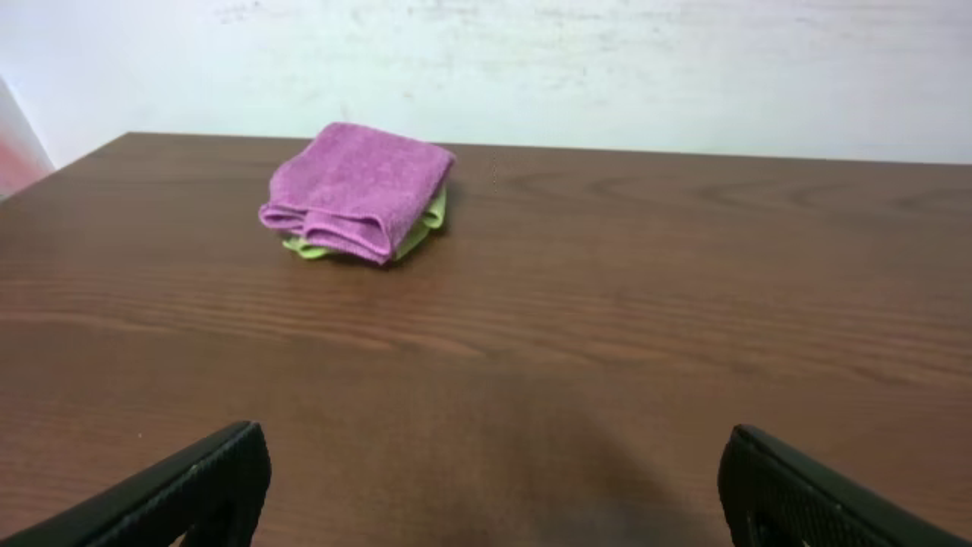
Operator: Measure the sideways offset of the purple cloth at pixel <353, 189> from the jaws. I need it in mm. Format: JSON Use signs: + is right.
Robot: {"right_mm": -111}
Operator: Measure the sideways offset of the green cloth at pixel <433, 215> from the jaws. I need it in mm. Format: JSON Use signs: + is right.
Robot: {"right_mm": -48}
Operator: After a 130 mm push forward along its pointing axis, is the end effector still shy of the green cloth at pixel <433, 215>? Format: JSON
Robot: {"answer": true}
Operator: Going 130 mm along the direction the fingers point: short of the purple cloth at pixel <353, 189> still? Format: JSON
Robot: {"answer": true}
